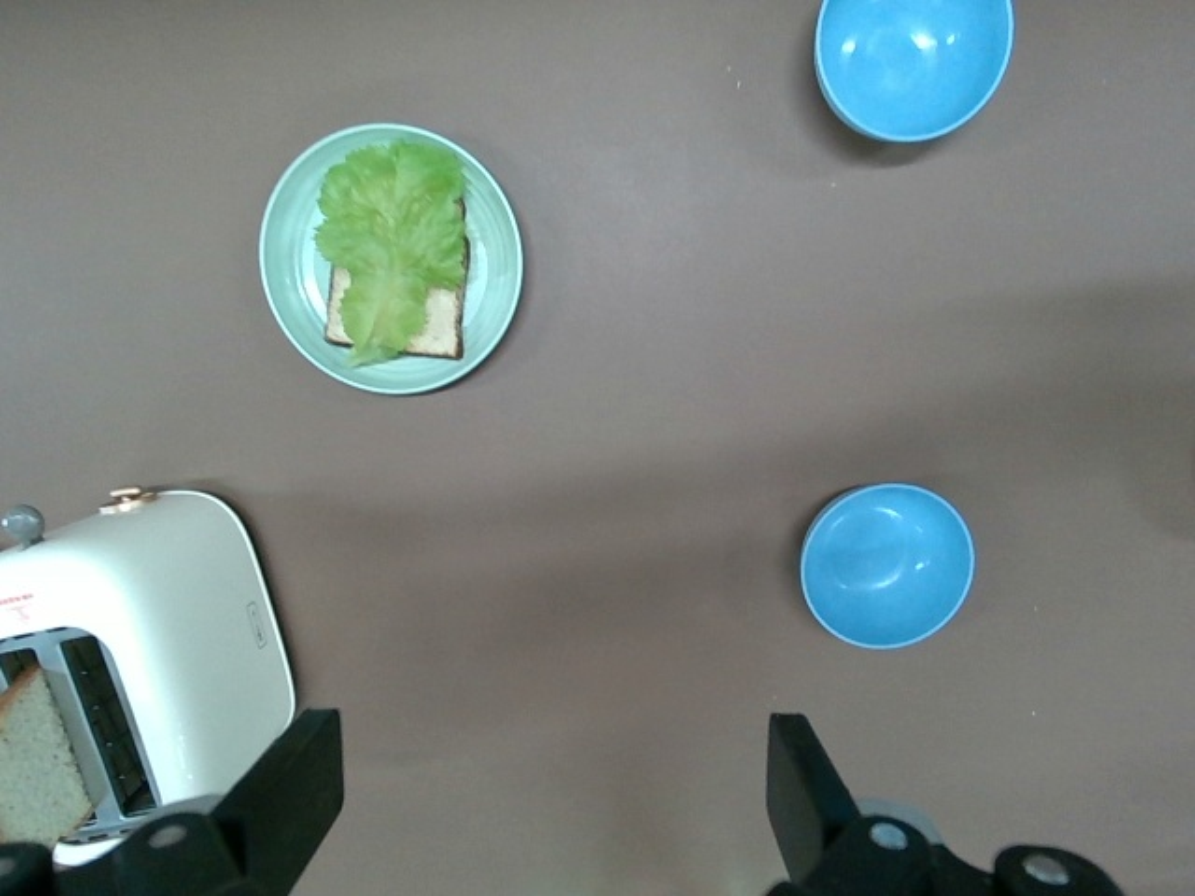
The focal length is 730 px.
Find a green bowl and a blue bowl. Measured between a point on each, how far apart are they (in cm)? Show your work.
Green bowl: pixel (295, 275), depth ≈ 55.4 cm
Blue bowl: pixel (910, 70), depth ≈ 53.0 cm
Gap across the image ≈ 48.6 cm
Depth gap = 55.4 − 53.0 = 2.4 cm
Total distance = √(gap across the image² + depth gap²) = √(48.6² + 2.4²) = 48.7 cm
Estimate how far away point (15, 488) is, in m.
0.598
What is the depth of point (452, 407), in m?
0.585
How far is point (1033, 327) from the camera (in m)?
0.571
